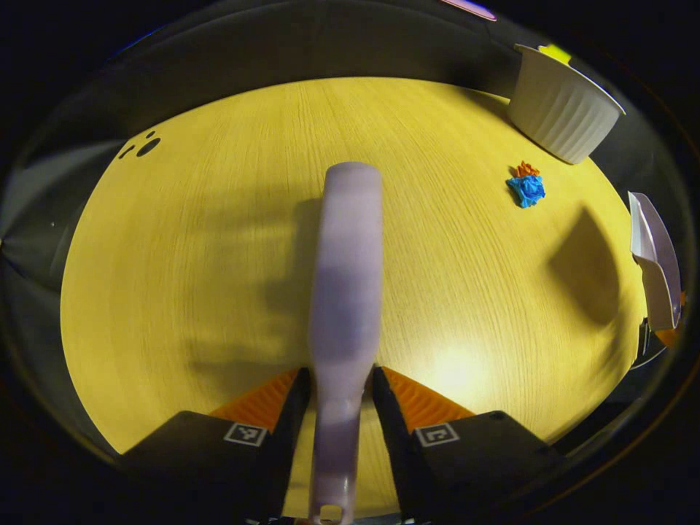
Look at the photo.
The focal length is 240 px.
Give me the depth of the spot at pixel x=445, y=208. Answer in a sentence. It's 18.6 cm away.
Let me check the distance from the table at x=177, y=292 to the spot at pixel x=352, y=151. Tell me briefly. 21.2 cm or so.
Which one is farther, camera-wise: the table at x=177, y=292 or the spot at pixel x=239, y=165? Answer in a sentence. The spot at pixel x=239, y=165 lies farther out.
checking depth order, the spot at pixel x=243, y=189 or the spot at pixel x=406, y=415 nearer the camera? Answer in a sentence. The spot at pixel x=406, y=415 is closest.
